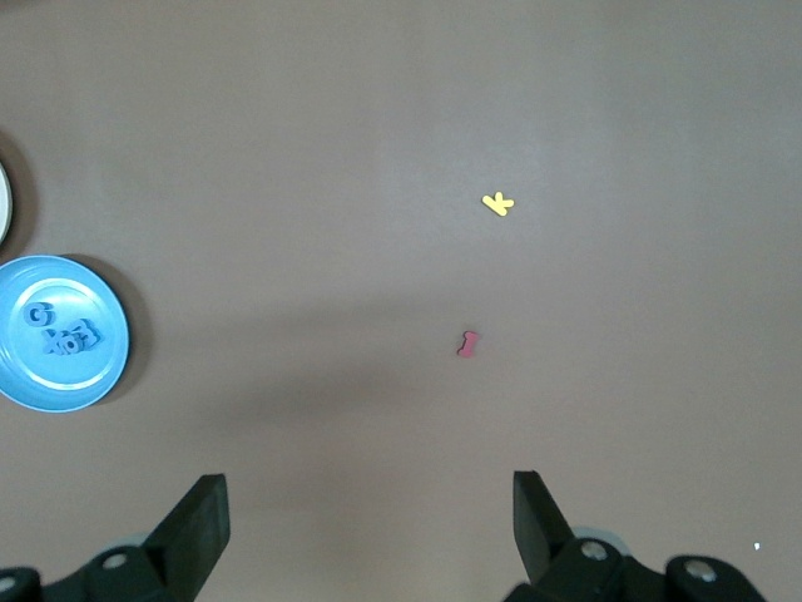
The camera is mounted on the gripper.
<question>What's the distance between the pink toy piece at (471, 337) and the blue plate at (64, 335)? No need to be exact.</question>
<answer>20 in</answer>
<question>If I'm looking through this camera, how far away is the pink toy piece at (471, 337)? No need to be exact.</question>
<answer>24 in</answer>
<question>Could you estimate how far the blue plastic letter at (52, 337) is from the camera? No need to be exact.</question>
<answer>24 in</answer>
